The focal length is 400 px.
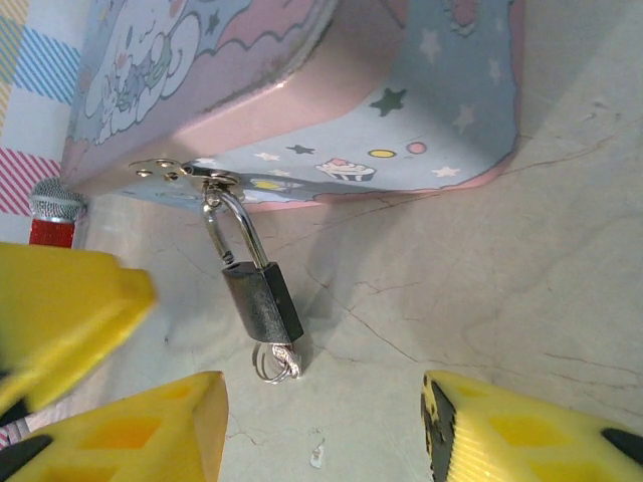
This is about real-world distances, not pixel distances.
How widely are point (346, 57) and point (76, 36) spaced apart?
2.303 feet

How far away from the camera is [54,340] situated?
104 mm

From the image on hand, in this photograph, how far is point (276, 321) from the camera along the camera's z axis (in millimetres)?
137

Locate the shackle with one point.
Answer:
[236, 226]

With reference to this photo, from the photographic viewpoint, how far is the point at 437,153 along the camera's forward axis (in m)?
0.09

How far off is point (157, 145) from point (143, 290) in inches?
3.16

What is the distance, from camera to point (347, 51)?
6.0cm

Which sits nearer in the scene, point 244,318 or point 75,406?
point 244,318

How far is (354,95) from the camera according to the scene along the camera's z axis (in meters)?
0.07

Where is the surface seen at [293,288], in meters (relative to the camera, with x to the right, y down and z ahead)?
(-0.009, 0.019, 0.164)

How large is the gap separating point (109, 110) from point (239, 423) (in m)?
0.14

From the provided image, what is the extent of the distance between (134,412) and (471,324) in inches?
3.34

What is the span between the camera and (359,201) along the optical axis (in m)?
0.15

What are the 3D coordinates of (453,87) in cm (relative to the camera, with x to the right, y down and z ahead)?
(2.7, -3.1, 7.9)

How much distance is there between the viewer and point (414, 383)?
11.8cm

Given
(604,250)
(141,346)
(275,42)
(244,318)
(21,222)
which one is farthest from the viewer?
(21,222)

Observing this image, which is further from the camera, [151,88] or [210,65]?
[151,88]

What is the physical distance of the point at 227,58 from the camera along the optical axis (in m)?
0.08
